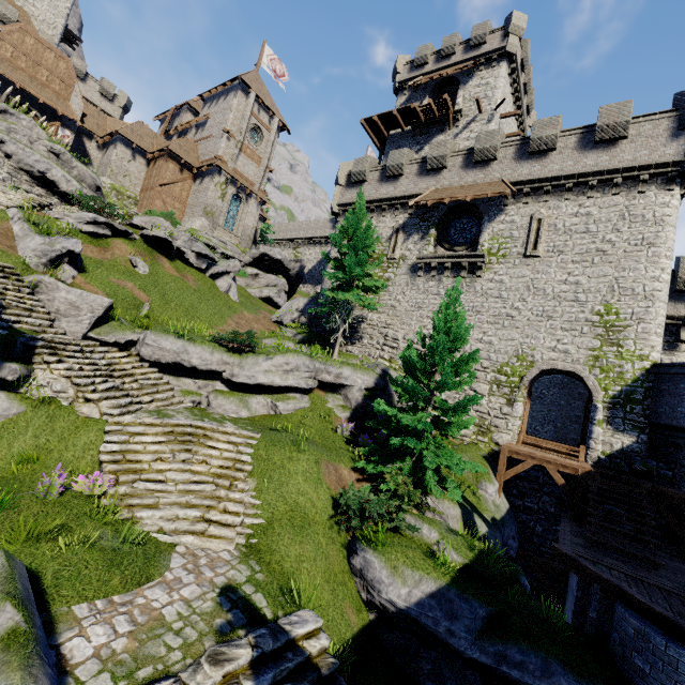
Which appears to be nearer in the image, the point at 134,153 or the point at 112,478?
the point at 112,478

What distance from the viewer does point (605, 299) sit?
16.3 m

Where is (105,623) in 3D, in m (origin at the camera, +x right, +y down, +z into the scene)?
(-3.63, 4.30, 5.24)

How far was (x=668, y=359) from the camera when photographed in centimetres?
1822

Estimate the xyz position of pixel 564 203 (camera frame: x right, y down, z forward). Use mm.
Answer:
(11814, -7373, 18219)

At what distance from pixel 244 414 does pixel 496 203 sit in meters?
18.3

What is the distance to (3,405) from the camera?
8.88 meters

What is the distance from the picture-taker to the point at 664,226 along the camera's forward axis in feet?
51.7

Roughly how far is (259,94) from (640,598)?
4365 cm

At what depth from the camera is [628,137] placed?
16.9 metres

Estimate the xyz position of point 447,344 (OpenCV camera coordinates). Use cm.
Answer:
(353, 5, 1147)

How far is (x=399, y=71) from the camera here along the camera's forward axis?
3306cm

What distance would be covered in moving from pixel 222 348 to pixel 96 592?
9.44 m

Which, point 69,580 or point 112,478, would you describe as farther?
point 112,478

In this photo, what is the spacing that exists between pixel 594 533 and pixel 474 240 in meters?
16.0

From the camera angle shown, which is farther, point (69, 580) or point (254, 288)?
point (254, 288)

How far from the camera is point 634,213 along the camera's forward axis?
54.0 feet

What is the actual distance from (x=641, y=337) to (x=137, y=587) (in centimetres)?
1990

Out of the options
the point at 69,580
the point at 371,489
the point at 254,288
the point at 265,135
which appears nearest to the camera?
the point at 69,580

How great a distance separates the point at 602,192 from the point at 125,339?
2313 centimetres

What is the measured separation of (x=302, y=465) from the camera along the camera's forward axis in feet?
34.0

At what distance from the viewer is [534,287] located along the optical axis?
714 inches

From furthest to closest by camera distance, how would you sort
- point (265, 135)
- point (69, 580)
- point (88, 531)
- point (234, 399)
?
point (265, 135) → point (234, 399) → point (88, 531) → point (69, 580)
